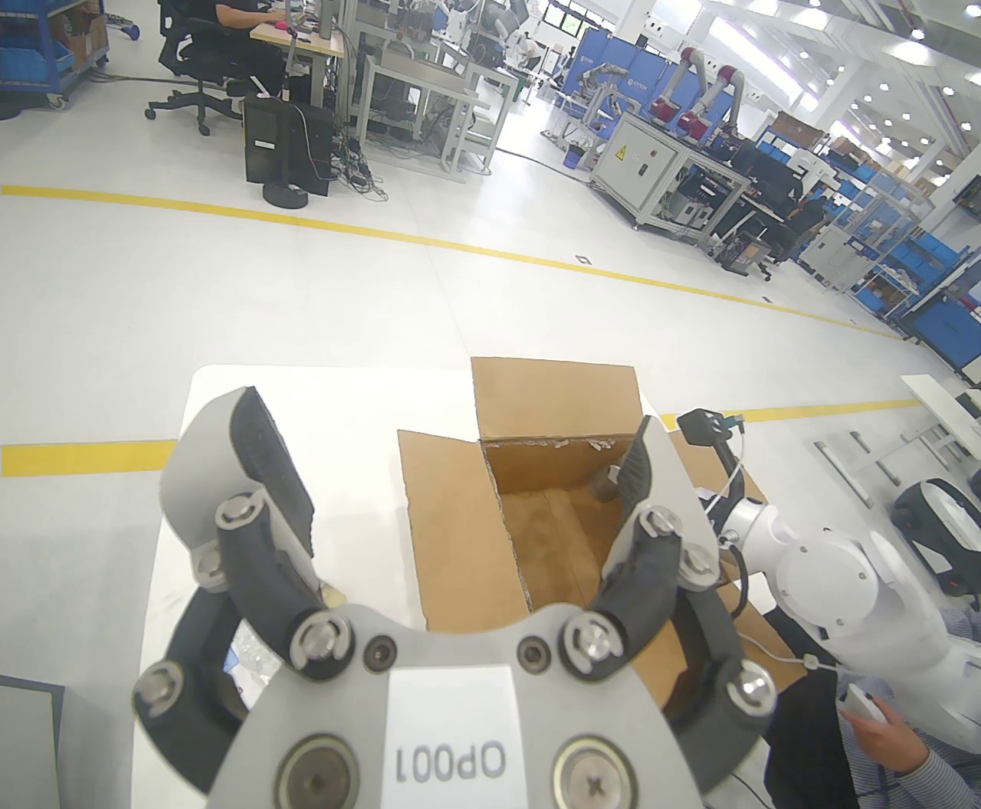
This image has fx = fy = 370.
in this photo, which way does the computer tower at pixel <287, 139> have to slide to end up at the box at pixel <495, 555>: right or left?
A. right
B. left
A
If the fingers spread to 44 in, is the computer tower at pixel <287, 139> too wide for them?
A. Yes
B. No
B
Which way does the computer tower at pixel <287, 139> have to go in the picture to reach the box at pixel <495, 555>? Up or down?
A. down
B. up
A
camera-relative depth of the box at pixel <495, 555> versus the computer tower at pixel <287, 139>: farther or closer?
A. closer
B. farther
A
